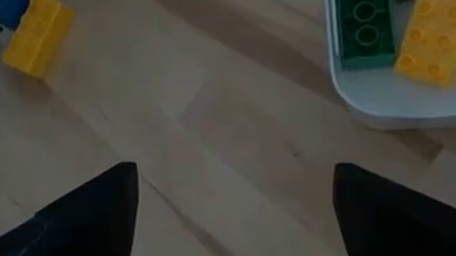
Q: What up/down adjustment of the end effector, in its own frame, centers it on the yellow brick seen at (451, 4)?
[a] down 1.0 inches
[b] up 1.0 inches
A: b
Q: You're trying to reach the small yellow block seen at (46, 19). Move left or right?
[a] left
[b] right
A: a
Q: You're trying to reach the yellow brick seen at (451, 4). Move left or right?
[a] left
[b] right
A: b
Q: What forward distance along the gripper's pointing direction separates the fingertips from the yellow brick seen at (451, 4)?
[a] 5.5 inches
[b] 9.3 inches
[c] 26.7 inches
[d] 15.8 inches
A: a
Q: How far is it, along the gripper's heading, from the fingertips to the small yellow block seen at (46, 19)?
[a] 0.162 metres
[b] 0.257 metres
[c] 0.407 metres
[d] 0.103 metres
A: b
